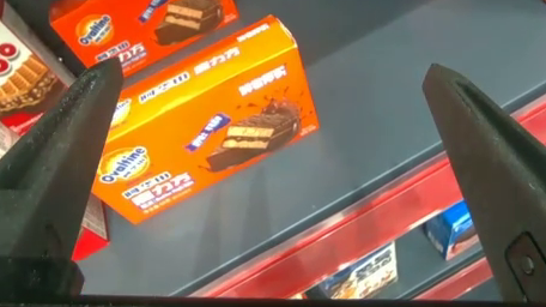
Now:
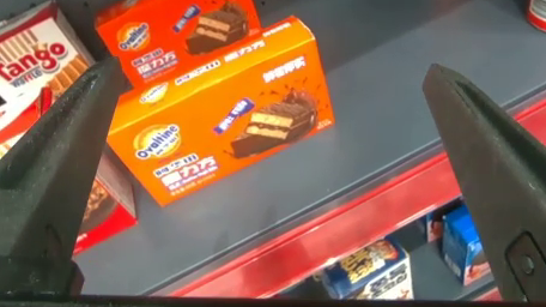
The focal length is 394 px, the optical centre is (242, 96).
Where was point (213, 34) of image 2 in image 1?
[185, 22]
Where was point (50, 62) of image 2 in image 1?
[1, 65]
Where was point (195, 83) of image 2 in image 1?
[162, 101]
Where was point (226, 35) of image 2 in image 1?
[199, 22]
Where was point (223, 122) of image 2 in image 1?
[196, 140]
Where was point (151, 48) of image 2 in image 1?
[116, 41]
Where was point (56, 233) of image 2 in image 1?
on the gripper
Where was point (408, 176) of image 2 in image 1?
[400, 190]
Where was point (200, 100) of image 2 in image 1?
[168, 120]
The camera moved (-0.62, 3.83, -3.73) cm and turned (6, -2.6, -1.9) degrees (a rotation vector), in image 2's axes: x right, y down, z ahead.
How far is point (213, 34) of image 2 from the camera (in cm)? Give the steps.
Match in image 1: (185, 22)
Lens distortion: small
With the camera's turn undone = (185, 22) rotated by (-6, 2.6, 1.9) degrees = (206, 63)
Shift in y = 63 - 34 = 29 px
Pixels from centre = 63 - 96 = -33 px
Depth = (focal length × move down - pixels from centre × move ahead) / shift = (394 × 3.83 - (-33) × (-3.73)) / 29 = (1509.02 - 123.09) / 29 = 1385.93 / 29 = 47.8 cm
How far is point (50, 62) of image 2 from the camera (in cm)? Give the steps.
Match in image 1: (1, 65)
Lens distortion: small
With the camera's turn undone = (1, 65) rotated by (-6, 2.6, 1.9) degrees = (26, 99)
Shift in y = 99 - 62 = 37 px
Pixels from centre = 99 - 96 = 3 px
Depth = (focal length × move down - pixels from centre × move ahead) / shift = (394 × 3.83 - 3 × (-3.73)) / 37 = (1509.02 - (-11.19)) / 37 = 1520.21 / 37 = 41.1 cm
